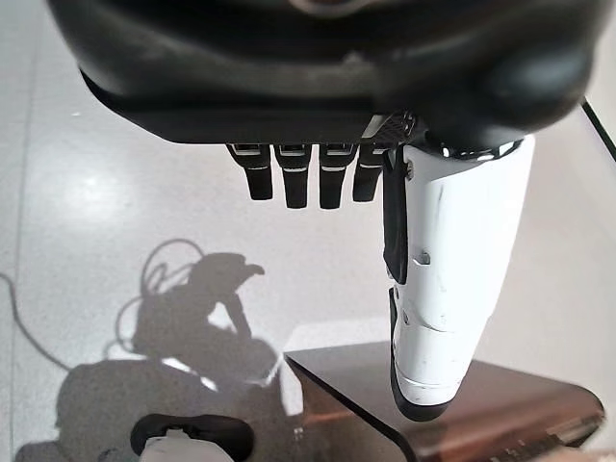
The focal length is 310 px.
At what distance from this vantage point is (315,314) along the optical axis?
24.98 inches

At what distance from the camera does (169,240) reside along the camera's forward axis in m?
0.591

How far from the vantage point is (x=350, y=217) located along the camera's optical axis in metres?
0.739

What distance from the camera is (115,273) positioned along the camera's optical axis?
21.35 inches

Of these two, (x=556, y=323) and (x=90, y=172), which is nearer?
(x=90, y=172)

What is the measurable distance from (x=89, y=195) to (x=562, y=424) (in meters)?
0.771

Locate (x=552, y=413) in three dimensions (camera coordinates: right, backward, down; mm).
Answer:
(258, -338, 204)

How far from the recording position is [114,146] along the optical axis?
0.617 m

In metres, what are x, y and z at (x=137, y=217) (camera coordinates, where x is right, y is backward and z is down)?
(-0.335, -0.586, -0.018)

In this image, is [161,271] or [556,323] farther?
[556,323]

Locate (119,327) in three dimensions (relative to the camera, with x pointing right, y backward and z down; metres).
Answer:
(-0.325, -0.517, 0.167)

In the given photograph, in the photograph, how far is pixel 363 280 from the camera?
69.6cm

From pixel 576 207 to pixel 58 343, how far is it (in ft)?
4.566

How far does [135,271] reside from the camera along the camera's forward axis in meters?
0.553

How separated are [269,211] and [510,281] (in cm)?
66.9

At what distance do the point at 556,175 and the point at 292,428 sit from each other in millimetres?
1115

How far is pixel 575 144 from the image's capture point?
113.2cm

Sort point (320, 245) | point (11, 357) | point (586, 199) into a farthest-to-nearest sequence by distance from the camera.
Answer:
1. point (586, 199)
2. point (320, 245)
3. point (11, 357)

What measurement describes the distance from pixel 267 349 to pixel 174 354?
157 mm

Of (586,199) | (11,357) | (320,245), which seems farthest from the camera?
(586,199)

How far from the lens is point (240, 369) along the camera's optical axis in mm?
555

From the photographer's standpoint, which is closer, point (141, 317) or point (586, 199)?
point (141, 317)

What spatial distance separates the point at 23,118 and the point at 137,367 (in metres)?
0.508
